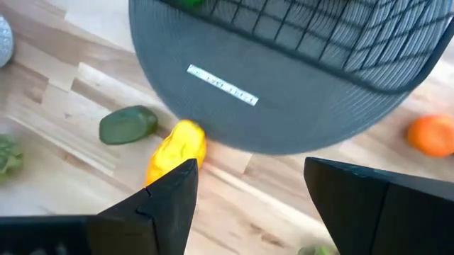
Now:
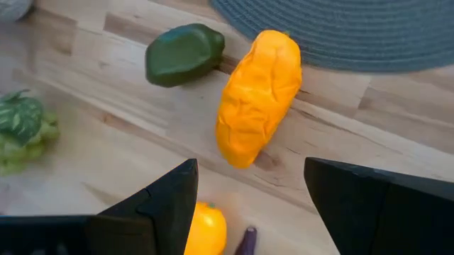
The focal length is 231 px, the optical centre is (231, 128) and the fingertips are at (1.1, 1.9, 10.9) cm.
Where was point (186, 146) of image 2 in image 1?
[127, 185]
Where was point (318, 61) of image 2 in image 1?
[220, 139]
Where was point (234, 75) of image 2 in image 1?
[158, 148]
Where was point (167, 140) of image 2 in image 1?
[113, 179]
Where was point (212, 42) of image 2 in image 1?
[148, 122]
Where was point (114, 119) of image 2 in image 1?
[73, 158]
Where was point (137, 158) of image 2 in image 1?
[88, 190]
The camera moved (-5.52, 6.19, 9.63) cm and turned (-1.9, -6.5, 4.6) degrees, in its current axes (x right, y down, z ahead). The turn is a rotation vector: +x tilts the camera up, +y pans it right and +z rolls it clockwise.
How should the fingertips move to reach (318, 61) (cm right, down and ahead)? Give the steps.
Same point in image 1: (220, 139)
Lens distortion: small
Corrected for the turn = (220, 139) rotated by (1.9, 6.5, -4.6) degrees = (247, 131)
Shift in x = 247 - 318 = -71 px
Pixels from centre = 247 - 231 = 16 px
Depth = (focal length · move right - pixels from centre · move ahead) / shift = (231 · (-5.52) - 16 · 9.63) / (-71) = (-1275.12 - 154.08) / (-71) = -1429.2 / (-71) = 20.1 cm
Right of the camera = (x - centre x) · depth / focal length = (318 - 231) · 20.1 / 231 = 7.6 cm
Down from the camera = (y - centre y) · depth / focal length = (61 - 128) · 20.1 / 231 = -5.8 cm
From the fingertips = (right, down, depth) - fingertips = (7.6, -5.8, 20.1) - (1.1, 1.9, 10.9) = (6.5, -7.7, 9.2) cm
Between the fingers? no
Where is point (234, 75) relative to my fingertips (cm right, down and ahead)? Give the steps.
Same point in image 1: (158, 148)
Lens distortion: small
Corrected for the turn = (158, 148) rotated by (1.9, 6.5, -4.6) degrees = (188, 144)
Shift in y = 144 - 75 = 69 px
Pixels from centre = 144 - 128 = 16 px
Depth = (focal length · move down - pixels from centre · move ahead) / shift = (231 · 6.19 - 16 · 9.63) / 69 = (1429.89 - 154.08) / 69 = 1275.81 / 69 = 18.5 cm
Right of the camera = (x - centre x) · depth / focal length = (234 - 231) · 18.5 / 231 = 0.2 cm
Down from the camera = (y - centre y) · depth / focal length = (75 - 128) · 18.5 / 231 = -4.2 cm
From the fingertips = (right, down, depth) - fingertips = (0.2, -4.2, 18.5) - (1.1, 1.9, 10.9) = (-0.9, -6.1, 7.6) cm
Between the fingers? no
